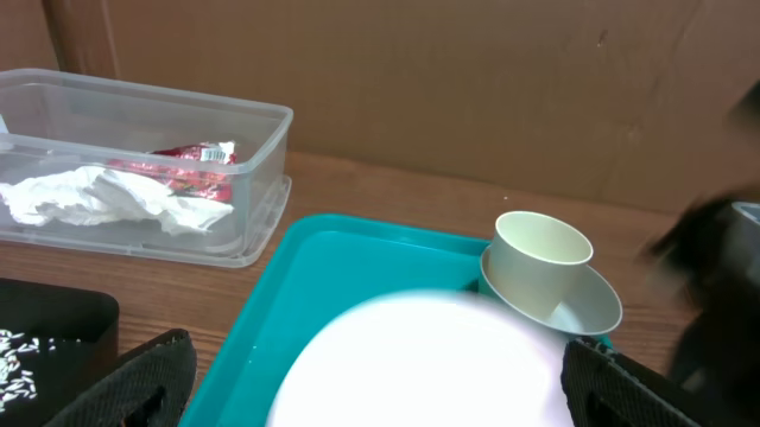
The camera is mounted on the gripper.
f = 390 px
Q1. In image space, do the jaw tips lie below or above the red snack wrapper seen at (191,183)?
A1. In the image, the jaw tips are below the red snack wrapper seen at (191,183).

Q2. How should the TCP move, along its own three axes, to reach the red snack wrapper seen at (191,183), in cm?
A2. Move 15.8 cm left, 4.5 cm down and 22.9 cm forward.

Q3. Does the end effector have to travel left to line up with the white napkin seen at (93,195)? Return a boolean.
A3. true

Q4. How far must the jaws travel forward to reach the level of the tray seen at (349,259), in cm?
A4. Something like 26.0 cm.

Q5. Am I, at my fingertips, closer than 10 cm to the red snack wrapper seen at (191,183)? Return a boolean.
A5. false

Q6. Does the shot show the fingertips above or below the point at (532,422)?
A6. The fingertips appear above the point at (532,422) in the shot.

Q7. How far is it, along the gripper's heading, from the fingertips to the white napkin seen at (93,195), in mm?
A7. 239 mm from the fingertips.

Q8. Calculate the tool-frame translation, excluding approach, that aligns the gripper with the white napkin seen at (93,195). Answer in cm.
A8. To center the white napkin seen at (93,195) on the tool axis, the gripper moves 25.5 cm left and 6.1 cm down.

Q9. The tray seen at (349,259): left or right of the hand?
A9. The tray seen at (349,259)? left.

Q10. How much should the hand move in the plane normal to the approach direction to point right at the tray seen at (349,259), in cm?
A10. The alignment correction needed for the tray seen at (349,259) in gripper coordinates is 3.2 cm left and 14.0 cm down.

